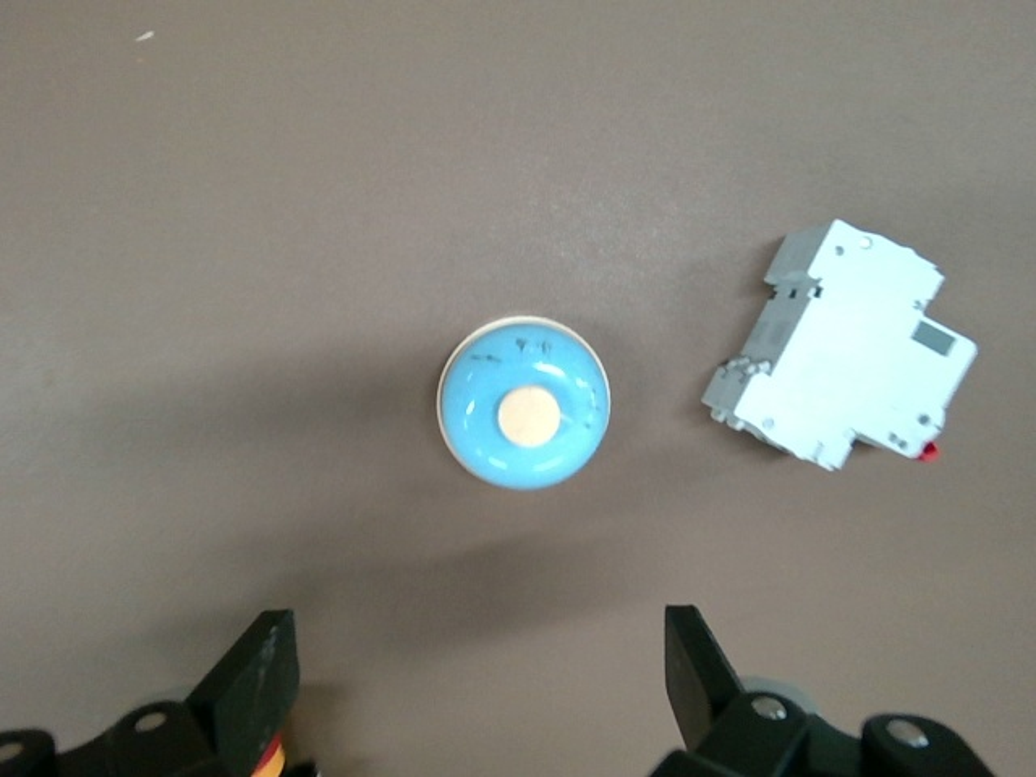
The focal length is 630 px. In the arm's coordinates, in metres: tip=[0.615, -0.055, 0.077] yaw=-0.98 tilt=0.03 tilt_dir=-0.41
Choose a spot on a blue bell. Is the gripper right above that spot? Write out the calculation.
Blue bell: pixel (525, 405)
Spot straight below the gripper: (485, 523)
Gap right in the picture ~ 0.015 m
Gap up in the picture ~ 0.050 m
Picture right, in the arm's axes = (cos(yaw), sin(yaw)) = (cos(-0.98), sin(-0.98)) = (0.557, -0.830)
Picture up, in the arm's axes = (-sin(yaw), cos(yaw)) = (0.830, 0.557)
Move = gap right * picture right + gap up * picture up = 0.015 * (0.557, -0.830) + 0.050 * (0.830, 0.557) = (0.050, 0.015) m
New position = tip + move = (0.615, -0.055) + (0.050, 0.015) = (0.665, -0.040) m
Length of the move = sqrt(0.050**2 + 0.015**2) = 0.052 m
Lined up (within 0.02 m)? 0.052 >= 0.02, so no
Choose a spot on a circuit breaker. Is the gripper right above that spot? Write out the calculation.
Circuit breaker: pixel (842, 368)
Spot straight below the gripper: (485, 523)
Gap right in the picture ~ 0.121 m
Gap up in the picture ~ 0.061 m
Picture right, in the arm's axes = (cos(yaw), sin(yaw)) = (cos(-0.98), sin(-0.98)) = (0.557, -0.830)
Picture up, in the arm's axes = (-sin(yaw), cos(yaw)) = (0.830, 0.557)
Move = gap right * picture right + gap up * picture up = 0.121 * (0.557, -0.830) + 0.061 * (0.830, 0.557) = (0.118, -0.066) m
New position = tip + move = (0.615, -0.055) + (0.118, -0.066) = (0.733, -0.121) m
Length of the move = sqrt(0.118**2 + (-0.066)**2) = 0.135 m
Lined up (within 0.02 m)? 0.135 >= 0.02, so no
